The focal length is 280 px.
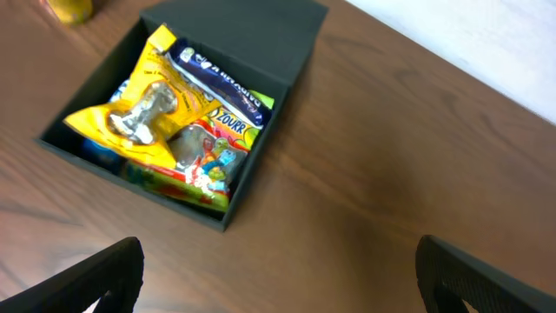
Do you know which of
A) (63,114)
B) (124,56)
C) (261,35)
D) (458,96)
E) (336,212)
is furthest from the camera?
(458,96)

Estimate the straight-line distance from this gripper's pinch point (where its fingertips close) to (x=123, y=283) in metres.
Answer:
0.05

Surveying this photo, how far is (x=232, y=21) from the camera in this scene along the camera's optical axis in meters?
0.40

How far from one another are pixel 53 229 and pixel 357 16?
547 millimetres

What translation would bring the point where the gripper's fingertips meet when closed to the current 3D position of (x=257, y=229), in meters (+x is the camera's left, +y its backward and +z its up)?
(0.022, -0.252, -0.057)

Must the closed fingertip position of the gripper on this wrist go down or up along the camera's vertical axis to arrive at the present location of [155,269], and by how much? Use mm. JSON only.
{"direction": "down", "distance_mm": 92}

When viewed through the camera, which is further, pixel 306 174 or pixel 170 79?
pixel 306 174

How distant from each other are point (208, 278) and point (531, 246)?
18.21 inches

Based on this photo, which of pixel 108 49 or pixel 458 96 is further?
pixel 458 96

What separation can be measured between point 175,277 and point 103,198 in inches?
4.88

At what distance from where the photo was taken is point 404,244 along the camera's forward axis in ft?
1.23

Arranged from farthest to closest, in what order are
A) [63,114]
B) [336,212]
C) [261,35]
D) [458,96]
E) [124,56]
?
[458,96] > [261,35] > [336,212] > [124,56] > [63,114]

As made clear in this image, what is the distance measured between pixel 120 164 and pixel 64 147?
5.5 centimetres

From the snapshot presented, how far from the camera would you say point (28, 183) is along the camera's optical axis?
31.7cm

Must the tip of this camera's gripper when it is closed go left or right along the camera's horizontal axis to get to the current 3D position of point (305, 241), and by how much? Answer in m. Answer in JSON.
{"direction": "right", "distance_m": 0.038}

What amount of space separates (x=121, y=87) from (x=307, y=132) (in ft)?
0.80

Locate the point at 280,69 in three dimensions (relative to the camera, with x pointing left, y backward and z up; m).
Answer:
(-0.006, -0.344, 0.104)

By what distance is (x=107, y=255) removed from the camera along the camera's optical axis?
79mm

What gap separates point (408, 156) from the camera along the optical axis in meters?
0.42

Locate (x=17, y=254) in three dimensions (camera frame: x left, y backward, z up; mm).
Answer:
(271, -294, -104)

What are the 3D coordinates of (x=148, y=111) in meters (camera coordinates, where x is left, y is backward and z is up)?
(0.136, -0.299, 0.046)

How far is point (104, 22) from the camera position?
0.40 m

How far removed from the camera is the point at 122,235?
318 mm

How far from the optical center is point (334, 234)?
1.191 ft

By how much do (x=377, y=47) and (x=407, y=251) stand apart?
335mm

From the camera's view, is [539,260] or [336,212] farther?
[539,260]

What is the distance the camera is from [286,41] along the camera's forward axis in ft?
1.37
